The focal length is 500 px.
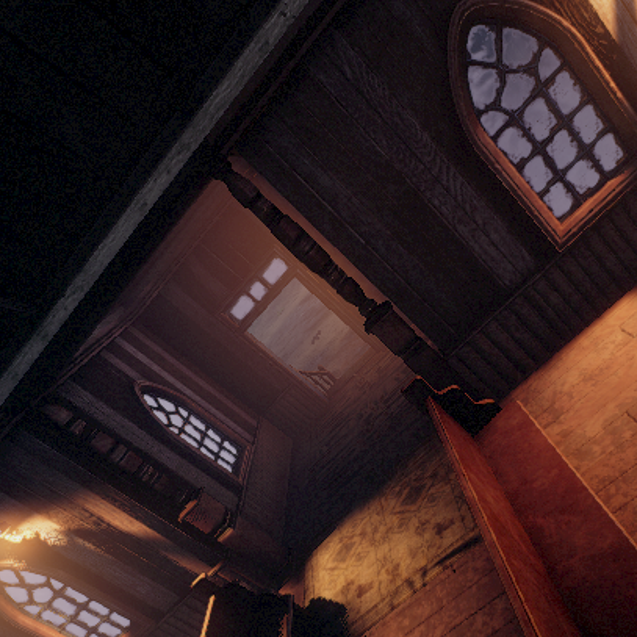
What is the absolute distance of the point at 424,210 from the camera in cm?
494

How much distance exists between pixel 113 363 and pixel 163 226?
364cm

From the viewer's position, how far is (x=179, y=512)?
6.26 meters

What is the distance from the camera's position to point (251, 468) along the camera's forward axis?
8171 mm

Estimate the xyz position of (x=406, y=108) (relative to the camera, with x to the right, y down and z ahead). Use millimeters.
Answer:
(790, -1813, 4716)

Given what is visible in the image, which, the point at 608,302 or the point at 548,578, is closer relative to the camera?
the point at 548,578

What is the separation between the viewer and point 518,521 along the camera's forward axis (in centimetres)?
328

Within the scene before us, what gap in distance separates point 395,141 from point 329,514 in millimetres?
4655

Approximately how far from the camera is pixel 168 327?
9.50 metres

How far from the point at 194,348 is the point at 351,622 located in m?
6.13

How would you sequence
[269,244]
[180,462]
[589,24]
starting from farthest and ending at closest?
[269,244] > [180,462] > [589,24]

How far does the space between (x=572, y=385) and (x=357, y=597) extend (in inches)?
120

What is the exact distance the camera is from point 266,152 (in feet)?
15.8

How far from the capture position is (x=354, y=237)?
5020 mm

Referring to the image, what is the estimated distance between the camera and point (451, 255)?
199 inches

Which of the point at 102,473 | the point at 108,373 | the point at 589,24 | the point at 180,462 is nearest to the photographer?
the point at 589,24

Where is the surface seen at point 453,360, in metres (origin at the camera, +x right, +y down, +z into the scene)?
(1.46, 0.48, 5.33)

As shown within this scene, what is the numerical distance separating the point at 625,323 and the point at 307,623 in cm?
461

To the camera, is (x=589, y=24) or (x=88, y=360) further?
(x=88, y=360)

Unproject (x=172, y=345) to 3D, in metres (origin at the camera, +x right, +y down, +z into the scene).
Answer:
(-2.71, 0.56, 9.59)

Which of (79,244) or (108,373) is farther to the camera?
(108,373)

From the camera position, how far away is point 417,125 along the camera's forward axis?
4750 mm

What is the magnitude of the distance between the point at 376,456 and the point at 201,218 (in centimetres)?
499
